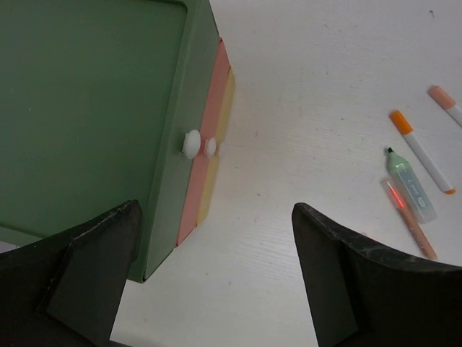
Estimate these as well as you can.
What is the fingertip distance to the peach-capped pen at <437, 92>? (Unit: centimetres) A rough figure will do.
Answer:
35 cm
fingertips to the green highlighter at <400, 169> under 56 cm? Return a boolean.
Answer:
True
